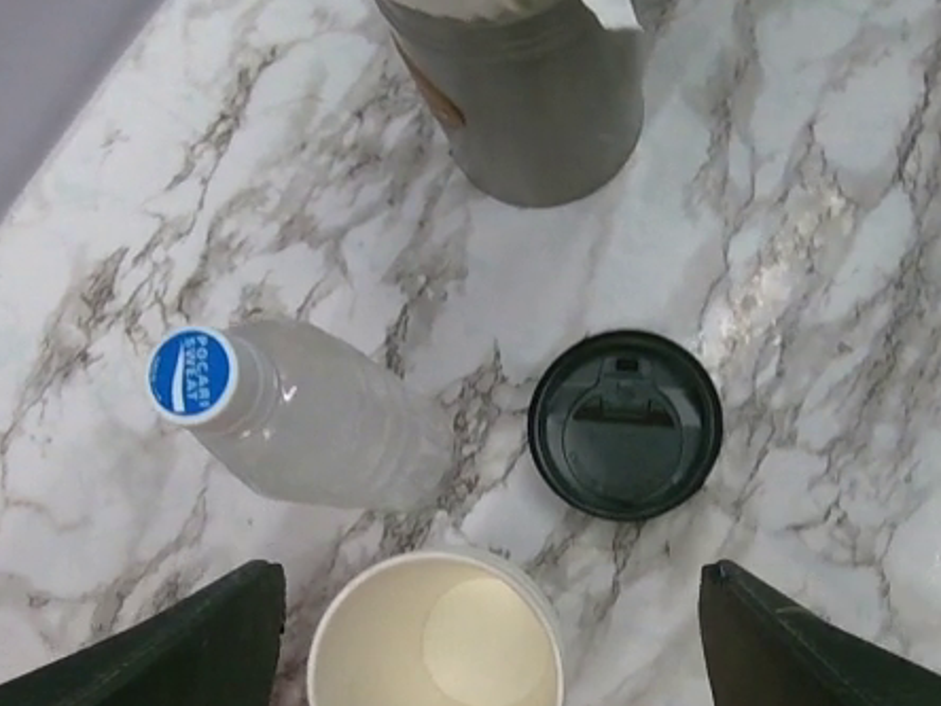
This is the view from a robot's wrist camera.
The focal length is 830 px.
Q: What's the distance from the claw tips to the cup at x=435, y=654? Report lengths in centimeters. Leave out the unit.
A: 28.7
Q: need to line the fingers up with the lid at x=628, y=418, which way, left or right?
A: right
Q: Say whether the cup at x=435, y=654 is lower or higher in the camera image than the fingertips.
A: lower
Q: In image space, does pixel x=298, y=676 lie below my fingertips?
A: yes
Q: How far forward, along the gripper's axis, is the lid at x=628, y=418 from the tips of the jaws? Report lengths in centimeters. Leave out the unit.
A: 20.2
